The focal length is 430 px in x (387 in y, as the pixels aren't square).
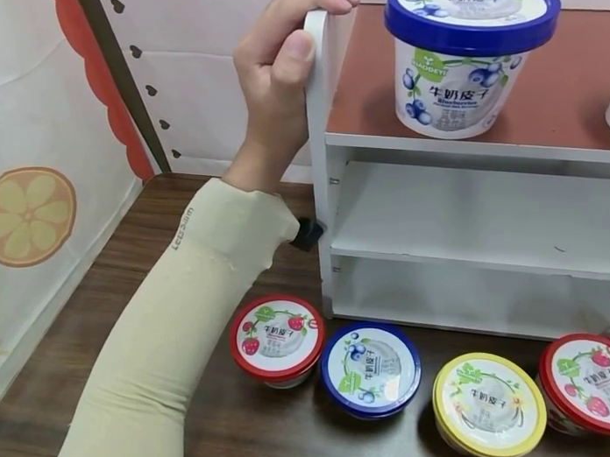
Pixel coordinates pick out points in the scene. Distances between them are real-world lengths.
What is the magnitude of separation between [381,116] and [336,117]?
0.106ft

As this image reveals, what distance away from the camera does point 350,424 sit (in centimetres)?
45.7

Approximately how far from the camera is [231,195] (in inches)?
12.07

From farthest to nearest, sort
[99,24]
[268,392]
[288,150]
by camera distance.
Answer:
1. [99,24]
2. [268,392]
3. [288,150]

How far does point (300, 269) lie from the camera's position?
23.43 inches

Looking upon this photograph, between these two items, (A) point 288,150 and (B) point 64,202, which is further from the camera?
(B) point 64,202

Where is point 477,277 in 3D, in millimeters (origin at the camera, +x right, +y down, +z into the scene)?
(221, 70, 541)

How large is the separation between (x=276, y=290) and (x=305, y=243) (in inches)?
8.58

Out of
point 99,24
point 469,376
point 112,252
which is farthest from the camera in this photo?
point 112,252

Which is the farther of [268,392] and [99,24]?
[99,24]

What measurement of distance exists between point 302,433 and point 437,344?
0.191 meters

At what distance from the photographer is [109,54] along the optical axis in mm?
568

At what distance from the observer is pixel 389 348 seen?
0.424 meters

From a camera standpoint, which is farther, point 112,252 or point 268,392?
point 112,252

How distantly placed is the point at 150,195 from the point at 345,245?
1.420ft

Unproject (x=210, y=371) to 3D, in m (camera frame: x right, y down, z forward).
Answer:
(-0.107, 0.181, 0.505)

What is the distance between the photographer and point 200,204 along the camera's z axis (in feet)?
1.039

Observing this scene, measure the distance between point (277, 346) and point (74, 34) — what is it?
478mm

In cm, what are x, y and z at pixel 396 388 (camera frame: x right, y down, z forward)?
(8.5, 16.5, 40.0)

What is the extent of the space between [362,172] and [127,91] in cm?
37.9

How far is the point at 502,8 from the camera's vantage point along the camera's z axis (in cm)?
22.3

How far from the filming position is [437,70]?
9.25 inches

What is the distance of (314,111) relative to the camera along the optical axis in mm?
278
